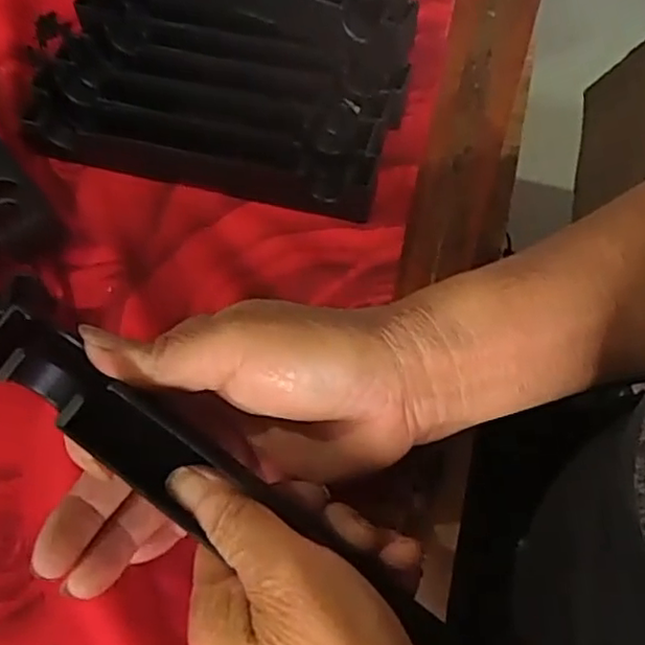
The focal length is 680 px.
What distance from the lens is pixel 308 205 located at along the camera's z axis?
366 mm

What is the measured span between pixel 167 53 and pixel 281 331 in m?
0.244

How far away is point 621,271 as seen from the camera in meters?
0.277

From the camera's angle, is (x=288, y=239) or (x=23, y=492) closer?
(x=23, y=492)

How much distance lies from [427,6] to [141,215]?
9.36 inches

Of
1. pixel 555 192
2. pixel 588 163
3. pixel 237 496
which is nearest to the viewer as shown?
pixel 237 496

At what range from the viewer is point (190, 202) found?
1.239 feet

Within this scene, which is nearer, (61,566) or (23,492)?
(61,566)

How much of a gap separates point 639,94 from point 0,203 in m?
0.588

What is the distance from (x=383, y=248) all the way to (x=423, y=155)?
0.236ft

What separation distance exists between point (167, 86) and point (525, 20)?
24.2 centimetres

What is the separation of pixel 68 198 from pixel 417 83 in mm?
221

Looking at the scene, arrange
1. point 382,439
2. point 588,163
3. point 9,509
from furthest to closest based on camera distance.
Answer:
point 588,163
point 9,509
point 382,439

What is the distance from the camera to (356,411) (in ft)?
0.797

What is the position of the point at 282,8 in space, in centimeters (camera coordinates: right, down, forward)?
(-2.2, -17.7, 38.2)

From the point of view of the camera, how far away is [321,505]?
25.5cm

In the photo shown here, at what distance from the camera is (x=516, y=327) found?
0.265 m

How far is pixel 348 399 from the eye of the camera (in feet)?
0.782

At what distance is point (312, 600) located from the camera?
18.9cm

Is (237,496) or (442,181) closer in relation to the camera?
(237,496)

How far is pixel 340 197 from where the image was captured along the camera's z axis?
0.354 m

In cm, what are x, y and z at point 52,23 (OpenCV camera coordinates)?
(-17.7, -19.6, 44.5)

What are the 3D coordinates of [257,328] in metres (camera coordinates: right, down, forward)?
(-0.022, 0.002, 0.233)
